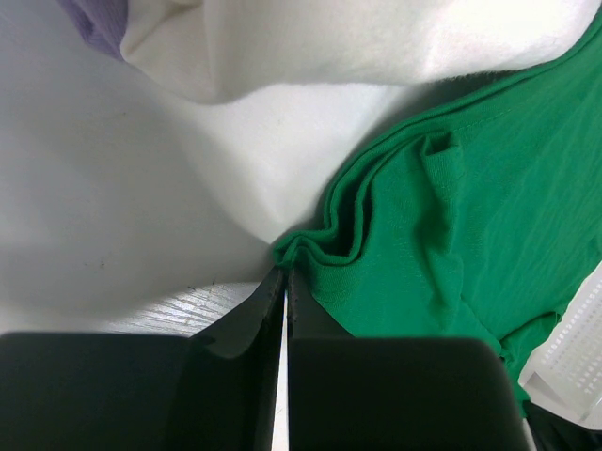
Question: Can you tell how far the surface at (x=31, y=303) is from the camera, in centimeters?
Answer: Approx. 9.8 cm

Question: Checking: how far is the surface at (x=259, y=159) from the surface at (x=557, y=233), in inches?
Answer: Approx. 13.9 in

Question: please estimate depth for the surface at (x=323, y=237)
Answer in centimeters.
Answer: Approx. 15.1 cm

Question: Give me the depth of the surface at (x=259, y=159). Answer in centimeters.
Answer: Approx. 12.0 cm

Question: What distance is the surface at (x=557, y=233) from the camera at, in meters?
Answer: Approx. 0.355 m

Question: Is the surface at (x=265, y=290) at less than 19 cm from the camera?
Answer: Yes

